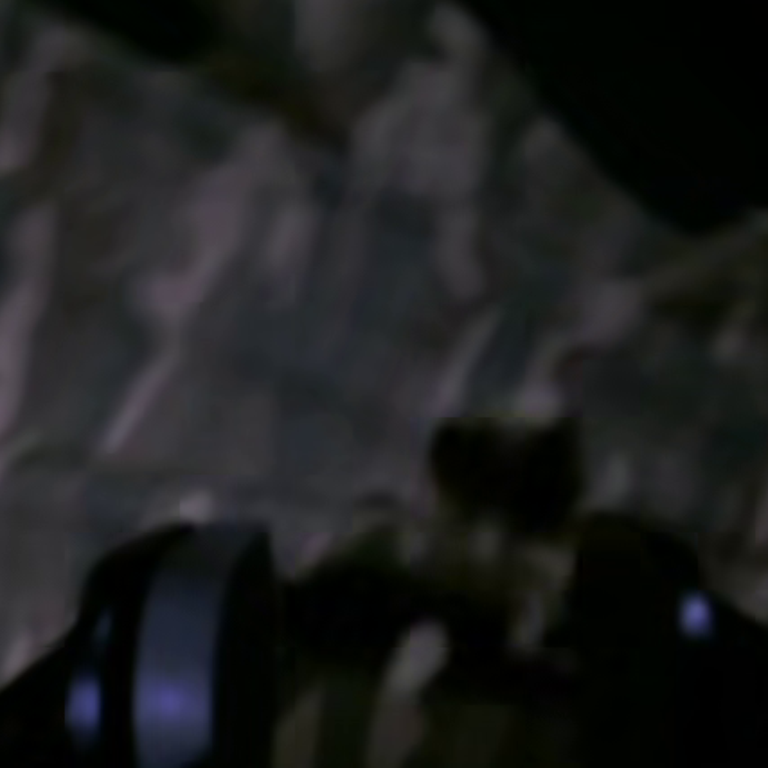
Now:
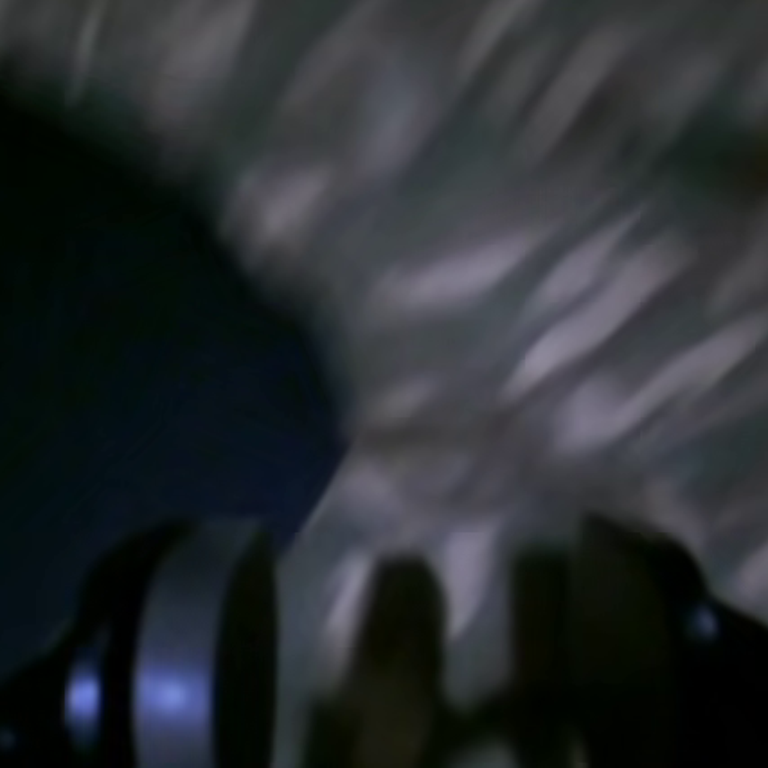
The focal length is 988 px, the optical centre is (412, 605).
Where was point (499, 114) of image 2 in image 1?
out of view
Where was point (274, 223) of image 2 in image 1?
out of view
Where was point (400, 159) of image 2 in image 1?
out of view
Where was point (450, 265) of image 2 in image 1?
out of view
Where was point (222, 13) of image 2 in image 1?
out of view
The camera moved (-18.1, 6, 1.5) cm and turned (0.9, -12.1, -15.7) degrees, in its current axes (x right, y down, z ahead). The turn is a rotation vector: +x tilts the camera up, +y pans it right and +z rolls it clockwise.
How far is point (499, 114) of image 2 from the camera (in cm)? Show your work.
In image 1: out of view, so can't triangulate
Depth ≈ 26.2 cm
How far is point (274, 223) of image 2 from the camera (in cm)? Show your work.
In image 1: out of view, so can't triangulate
Depth ≈ 25.1 cm
